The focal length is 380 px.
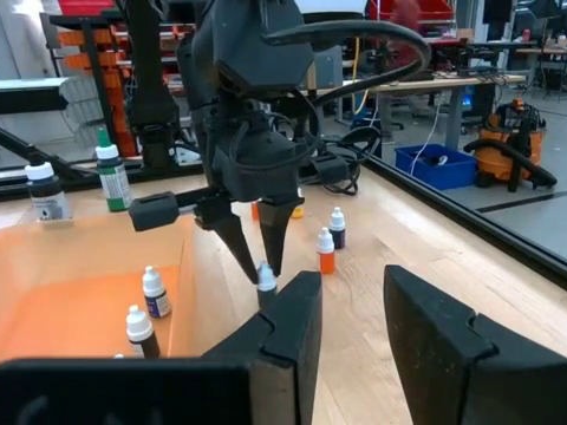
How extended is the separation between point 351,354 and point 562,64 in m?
5.935

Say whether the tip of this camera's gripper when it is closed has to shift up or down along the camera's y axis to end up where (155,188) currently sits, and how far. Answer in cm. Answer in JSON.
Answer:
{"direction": "up", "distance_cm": 6.0}

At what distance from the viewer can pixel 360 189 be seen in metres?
0.601

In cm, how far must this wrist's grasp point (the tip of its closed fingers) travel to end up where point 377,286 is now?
27.5

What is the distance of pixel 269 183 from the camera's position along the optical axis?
26.2 cm

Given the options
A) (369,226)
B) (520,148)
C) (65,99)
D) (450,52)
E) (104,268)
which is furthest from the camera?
(450,52)

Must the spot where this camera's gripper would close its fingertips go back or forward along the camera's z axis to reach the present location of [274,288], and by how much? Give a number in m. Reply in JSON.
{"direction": "forward", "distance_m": 0.234}

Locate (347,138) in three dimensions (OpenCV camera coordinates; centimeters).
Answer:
(12.8, -14.6, 74.7)

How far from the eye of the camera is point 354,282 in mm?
377

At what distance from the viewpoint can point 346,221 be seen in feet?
1.653

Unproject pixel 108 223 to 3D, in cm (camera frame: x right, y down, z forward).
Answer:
(-18.5, 1.2, 41.9)

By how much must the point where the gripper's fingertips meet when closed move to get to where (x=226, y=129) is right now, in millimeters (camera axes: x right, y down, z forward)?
(-62, -81, 181)

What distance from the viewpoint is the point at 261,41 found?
22.1 centimetres

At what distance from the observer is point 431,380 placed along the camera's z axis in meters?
0.070

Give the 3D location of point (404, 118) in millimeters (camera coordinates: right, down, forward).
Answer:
(1368, -1057, 4191)

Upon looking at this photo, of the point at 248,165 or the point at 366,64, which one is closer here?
the point at 248,165

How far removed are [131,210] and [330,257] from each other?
0.199 meters

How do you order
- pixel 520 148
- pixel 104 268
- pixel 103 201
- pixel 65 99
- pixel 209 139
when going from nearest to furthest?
1. pixel 209 139
2. pixel 104 268
3. pixel 103 201
4. pixel 520 148
5. pixel 65 99

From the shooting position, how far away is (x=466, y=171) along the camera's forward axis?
2.571 meters

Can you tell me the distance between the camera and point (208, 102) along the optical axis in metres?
0.292

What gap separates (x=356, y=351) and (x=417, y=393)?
0.228 metres

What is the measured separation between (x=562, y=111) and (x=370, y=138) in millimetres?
5251

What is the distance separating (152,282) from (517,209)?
8.100ft

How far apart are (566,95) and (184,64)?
641.3 cm

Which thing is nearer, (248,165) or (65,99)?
(248,165)

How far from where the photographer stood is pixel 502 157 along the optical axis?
247.4 cm
